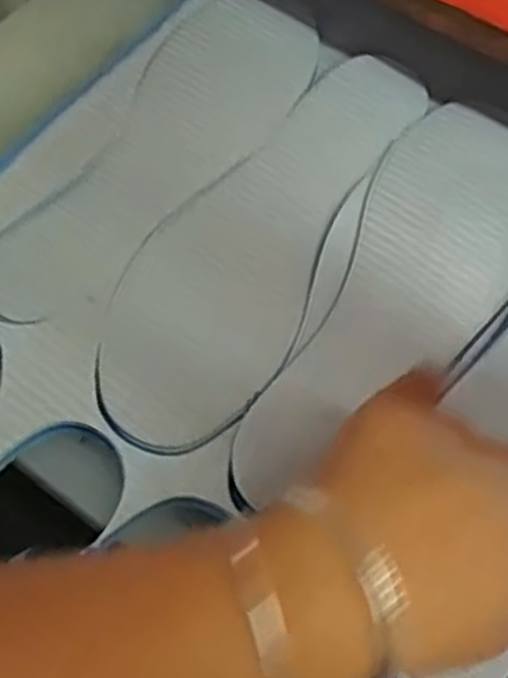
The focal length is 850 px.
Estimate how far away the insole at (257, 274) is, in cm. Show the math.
Opposite edges: (362, 55), (140, 445)
Actual size: about 23.9 cm
Size in pixels = sqrt((362 - 140)^2 + (445 - 55)^2) = 449 px
Depth = focal length * actual size / size in pixels = 850 * 23.9 / 449 = 45.2 cm
